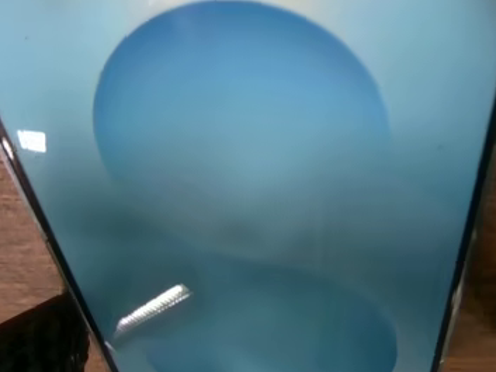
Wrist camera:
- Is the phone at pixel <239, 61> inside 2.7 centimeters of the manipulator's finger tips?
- Nope
